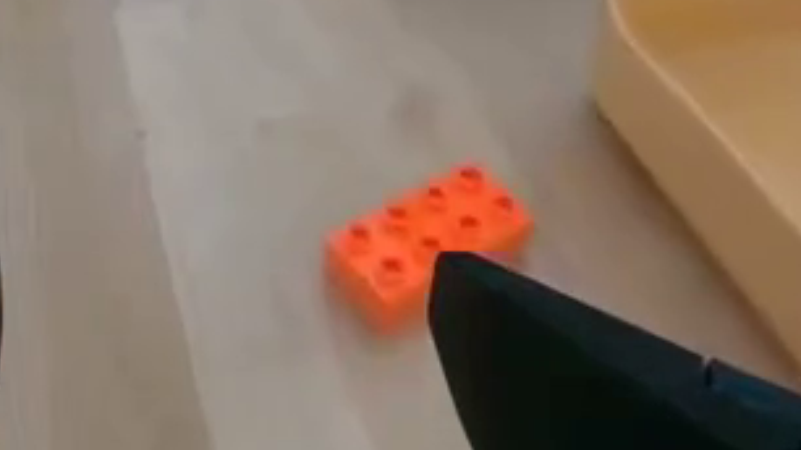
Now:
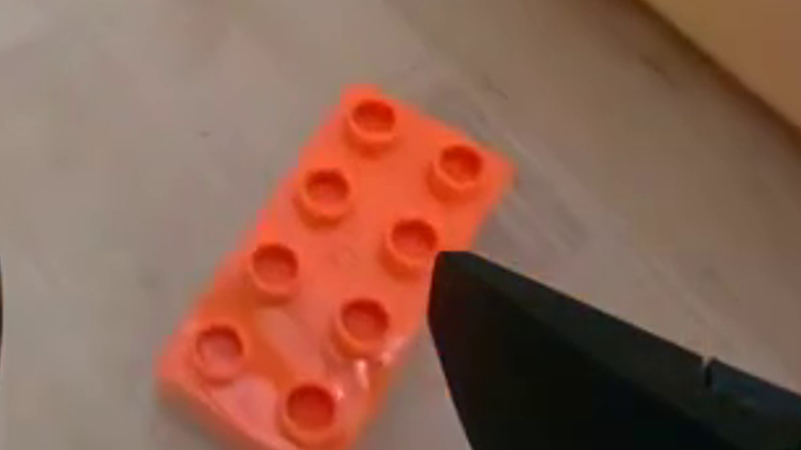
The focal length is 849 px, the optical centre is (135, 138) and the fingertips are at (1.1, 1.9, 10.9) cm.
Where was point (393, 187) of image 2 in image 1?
[468, 204]
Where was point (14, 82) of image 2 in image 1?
[292, 128]
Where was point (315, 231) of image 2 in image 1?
[423, 208]
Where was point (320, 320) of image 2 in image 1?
[411, 239]
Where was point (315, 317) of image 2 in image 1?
[409, 238]
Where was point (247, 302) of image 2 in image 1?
[379, 224]
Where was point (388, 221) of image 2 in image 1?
[460, 215]
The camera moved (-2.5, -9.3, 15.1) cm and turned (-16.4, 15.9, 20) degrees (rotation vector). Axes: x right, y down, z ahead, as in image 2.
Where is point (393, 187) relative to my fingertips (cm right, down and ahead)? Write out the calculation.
Same point in image 1: (468, 204)
Lens distortion: small
With the camera's turn undone = (468, 204) rotated by (16.4, -15.9, -20) degrees = (187, -110)
Disparity in y = -110 − 187 = -297 px
Pixels from centre = -110 − 138 = -248 px
Depth = (focal length × move down − pixels from centre × move ahead) / disparity = (849 × (-9.3) − (-248) × 15.1) / (-297) = (-7895.7 − (-3744.8)) / (-297) = -4150.9 / (-297) = 14.0 cm
Right of the camera = (x − centre x) × depth / focal length = (393 − 135) × 14.0 / 849 = 4.3 cm
Down from the camera = (y − centre y) × depth / focal length = (187 − 138) × 14.0 / 849 = 0.8 cm
Offset = (right, down, depth) − fingertips = (4.3, 0.8, 14.0) − (1.1, 1.9, 10.9) = (3.2, -1.1, 3.1) cm
Between the fingers? no
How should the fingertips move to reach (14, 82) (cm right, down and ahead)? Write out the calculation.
Same point in image 1: (292, 128)
Lens distortion: small
With the camera's turn undone = (292, 128) rotated by (16.4, -15.9, -20) degrees = (2, -132)
Disparity in y = -132 − 82 = -214 px
Pixels from centre = -132 − 138 = -270 px
Depth = (focal length × move down − pixels from centre × move ahead) / disparity = (849 × (-9.3) − (-270) × 15.1) / (-214) = (-7895.7 − (-4077)) / (-214) = -3818.7 / (-214) = 17.8 cm
Right of the camera = (x − centre x) × depth / focal length = (14 − 135) × 17.8 / 849 = -2.5 cm
Down from the camera = (y − centre y) × depth / focal length = (82 − 138) × 17.8 / 849 = -1.2 cm
Offset = (right, down, depth) − fingertips = (-2.5, -1.2, 17.8) − (1.1, 1.9, 10.9) = (-3.6, -3.1, 6.9) cm
Between the fingers? no
